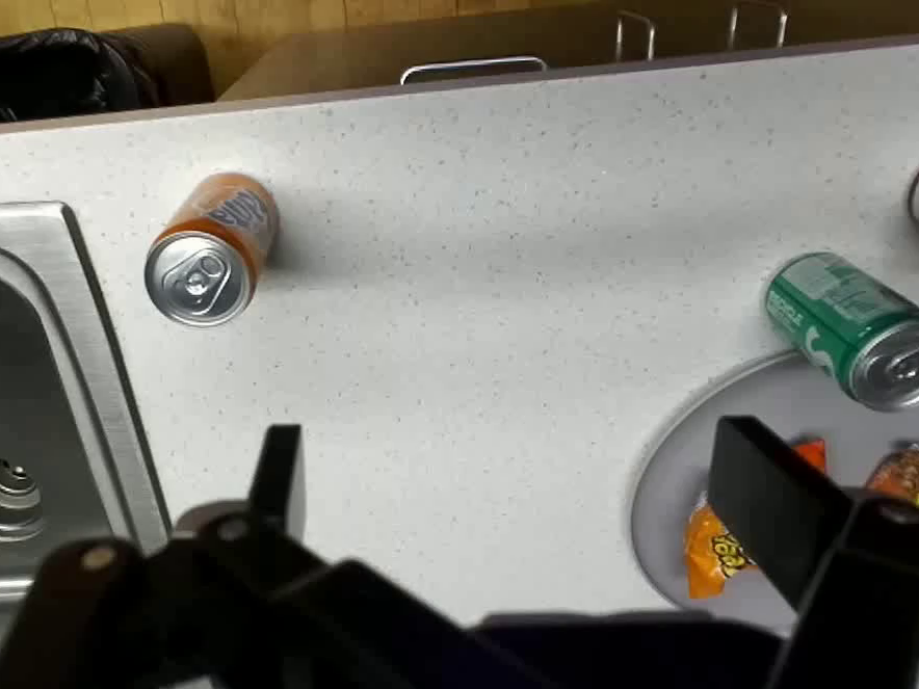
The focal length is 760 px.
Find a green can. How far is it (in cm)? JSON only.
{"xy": [863, 327], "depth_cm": 39.9}
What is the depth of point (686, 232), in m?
0.47
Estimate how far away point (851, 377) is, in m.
0.40
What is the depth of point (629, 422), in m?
0.53
